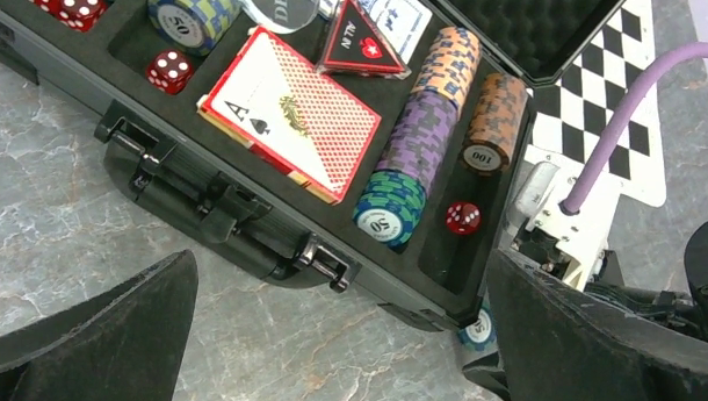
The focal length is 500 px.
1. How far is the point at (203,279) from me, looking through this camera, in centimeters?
The distance from the camera to the point at (203,279) is 30.7 cm.
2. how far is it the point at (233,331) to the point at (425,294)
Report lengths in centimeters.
Going straight from the point at (233,331) to the point at (425,294) covers 12.0 cm.
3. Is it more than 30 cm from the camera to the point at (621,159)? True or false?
True
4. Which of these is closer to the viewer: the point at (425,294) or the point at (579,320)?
Between the point at (425,294) and the point at (579,320), the lens is nearest to the point at (579,320).
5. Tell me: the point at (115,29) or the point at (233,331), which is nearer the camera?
Of the point at (115,29) and the point at (233,331), the camera is closer to the point at (115,29).
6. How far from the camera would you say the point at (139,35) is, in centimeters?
From the lens, the point at (139,35) is about 27.6 cm away.
